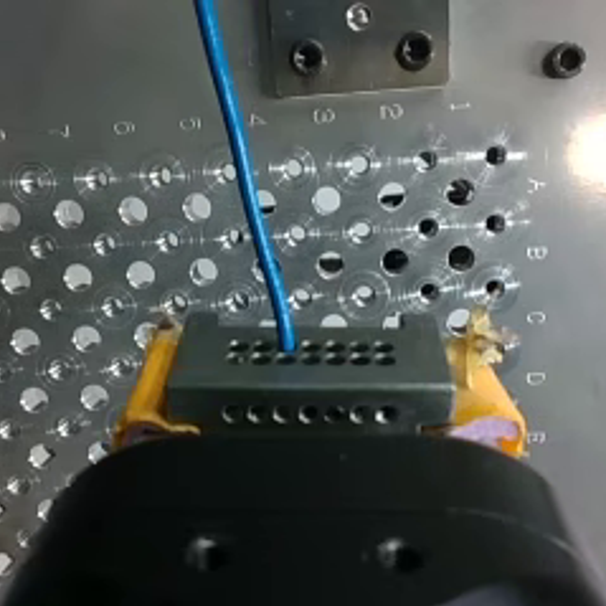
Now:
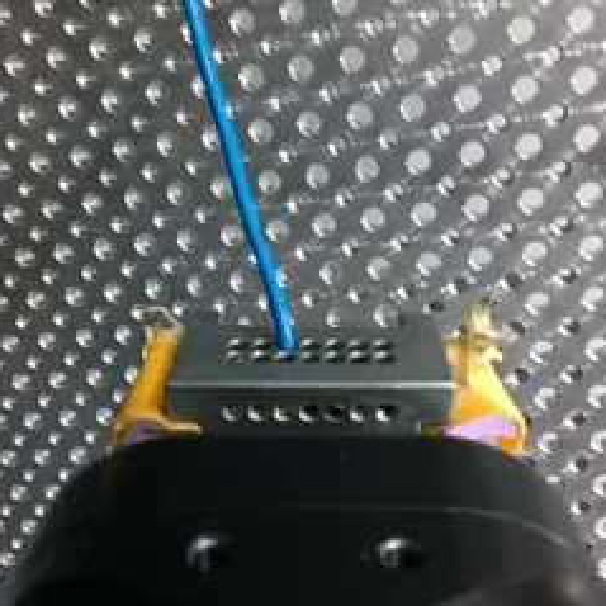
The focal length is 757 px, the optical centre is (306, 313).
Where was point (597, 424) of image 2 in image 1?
out of view
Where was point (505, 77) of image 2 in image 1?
out of view
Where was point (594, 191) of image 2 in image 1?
out of view
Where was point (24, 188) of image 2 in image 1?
out of view
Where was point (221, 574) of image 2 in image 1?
on the gripper
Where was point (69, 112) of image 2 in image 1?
out of view
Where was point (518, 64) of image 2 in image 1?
out of view
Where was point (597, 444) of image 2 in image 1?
out of view
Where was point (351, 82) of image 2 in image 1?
out of view
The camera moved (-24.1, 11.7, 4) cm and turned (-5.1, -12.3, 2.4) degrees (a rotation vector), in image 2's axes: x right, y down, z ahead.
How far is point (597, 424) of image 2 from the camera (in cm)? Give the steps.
Same point in image 1: out of view, so can't triangulate
Estimated depth ≈ 30.5 cm
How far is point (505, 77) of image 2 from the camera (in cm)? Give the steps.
Same point in image 1: out of view, so can't triangulate
Estimated depth ≈ 27.3 cm
